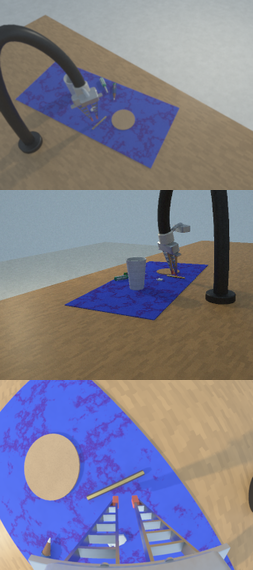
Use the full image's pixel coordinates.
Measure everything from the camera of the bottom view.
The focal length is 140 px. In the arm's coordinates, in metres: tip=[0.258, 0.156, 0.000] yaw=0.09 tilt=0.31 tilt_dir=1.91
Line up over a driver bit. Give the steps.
Driver bit: at (115, 485)
Spot straight below the gripper: (125, 496)
Gap right in the image ~ -0.012 m
Gap up in the image ~ 0.016 m
Image right, in the arm's axes = (cos(yaw), sin(yaw)) = (cos(0.09), sin(0.09)) = (0.996, 0.090)
Image up, in the arm's axes = (-sin(yaw), cos(yaw)) = (-0.090, 0.996)
Move = gap right * image right + gap up * image up = -0.012 * (0.996, 0.090) + 0.016 * (-0.090, 0.996) = (-0.013, 0.015) m
New position = tip + move = (0.258, 0.156) + (-0.013, 0.015) = (0.245, 0.171) m
Distance to move = sqrt((-0.013)**2 + 0.015**2) = 0.01985 m
Lined up to begin with (within 0.02 m)? 0.01985 < 0.02, so yes
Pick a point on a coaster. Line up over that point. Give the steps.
Coaster: at (52, 467)
Spot straight below the gripper: (125, 496)
Gap right in the image ~ -0.106 m
Gap up in the image ~ 0.043 m
Image right, in the arm's axes = (cos(yaw), sin(yaw)) = (cos(0.09), sin(0.09)) = (0.996, 0.090)
Image up, in the arm's axes = (-sin(yaw), cos(yaw)) = (-0.090, 0.996)
Move = gap right * image right + gap up * image up = -0.106 * (0.996, 0.090) + 0.043 * (-0.090, 0.996) = (-0.109, 0.033) m
New position = tip + move = (0.258, 0.156) + (-0.109, 0.033) = (0.149, 0.189) m
Distance to move = sqrt((-0.109)**2 + 0.033**2) = 0.114 m
Lined up to begin with (within 0.02 m)? 0.114 >= 0.02, so no
